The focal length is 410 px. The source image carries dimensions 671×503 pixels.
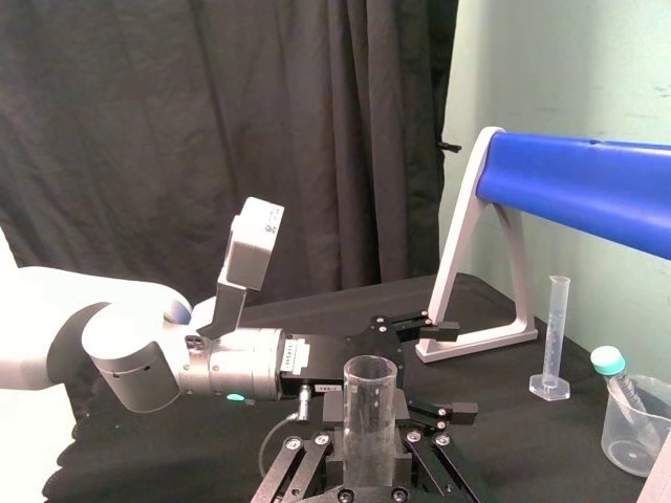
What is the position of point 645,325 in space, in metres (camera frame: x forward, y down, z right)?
(0.731, 0.120, 0.547)

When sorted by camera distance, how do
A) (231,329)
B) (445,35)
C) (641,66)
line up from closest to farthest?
(231,329), (641,66), (445,35)

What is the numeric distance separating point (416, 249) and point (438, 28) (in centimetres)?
51.7

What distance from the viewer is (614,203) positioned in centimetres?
29.5

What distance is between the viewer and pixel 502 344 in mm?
532

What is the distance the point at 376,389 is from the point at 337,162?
2.829ft

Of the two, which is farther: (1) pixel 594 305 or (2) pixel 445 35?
(2) pixel 445 35

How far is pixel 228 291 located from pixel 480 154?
320 mm

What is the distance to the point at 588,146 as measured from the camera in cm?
32.0

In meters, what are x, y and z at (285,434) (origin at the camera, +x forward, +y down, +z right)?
(0.425, 0.182, -0.056)

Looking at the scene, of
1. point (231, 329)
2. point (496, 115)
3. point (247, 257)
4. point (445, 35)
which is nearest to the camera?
point (247, 257)

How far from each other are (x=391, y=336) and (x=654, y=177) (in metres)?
0.215

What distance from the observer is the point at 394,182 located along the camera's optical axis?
0.816 meters

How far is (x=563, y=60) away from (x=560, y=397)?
678 mm

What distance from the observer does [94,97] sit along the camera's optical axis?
100.4 centimetres

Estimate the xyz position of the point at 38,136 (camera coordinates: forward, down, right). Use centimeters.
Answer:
(102.3, -30.4, -75.4)

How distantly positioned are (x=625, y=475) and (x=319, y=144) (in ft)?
2.859

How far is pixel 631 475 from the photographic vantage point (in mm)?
345

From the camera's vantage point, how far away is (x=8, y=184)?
103.7cm

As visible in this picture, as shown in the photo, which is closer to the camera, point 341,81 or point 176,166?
point 341,81

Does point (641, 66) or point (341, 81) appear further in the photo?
point (341, 81)

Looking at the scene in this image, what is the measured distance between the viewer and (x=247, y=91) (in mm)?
1031

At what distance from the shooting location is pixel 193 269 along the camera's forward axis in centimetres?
115.4
